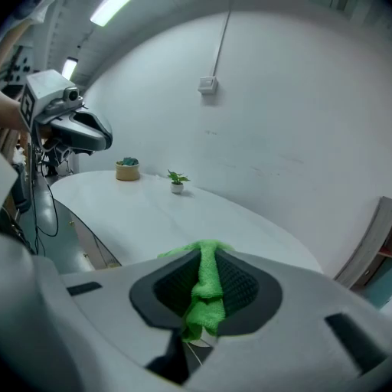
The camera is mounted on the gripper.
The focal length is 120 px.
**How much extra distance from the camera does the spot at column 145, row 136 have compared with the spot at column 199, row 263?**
The depth gap between the spot at column 199, row 263 and the farther spot at column 145, row 136 is 69.0 centimetres.

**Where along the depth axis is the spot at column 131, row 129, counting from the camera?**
Looking through the camera, the spot at column 131, row 129 is about 85.3 centimetres away.

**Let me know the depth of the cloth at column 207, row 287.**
The cloth at column 207, row 287 has a depth from the camera of 7.9 centimetres.

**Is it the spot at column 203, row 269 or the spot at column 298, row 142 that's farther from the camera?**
Comparing the spot at column 203, row 269 with the spot at column 298, row 142, the object at greater depth is the spot at column 298, row 142.

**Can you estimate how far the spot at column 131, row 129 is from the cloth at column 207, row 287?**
The distance separating the cloth at column 207, row 287 and the spot at column 131, row 129 is roughly 115.6 centimetres.

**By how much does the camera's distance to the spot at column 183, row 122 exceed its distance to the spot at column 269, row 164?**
The depth offset of the spot at column 183, row 122 relative to the spot at column 269, row 164 is 16.1 centimetres.

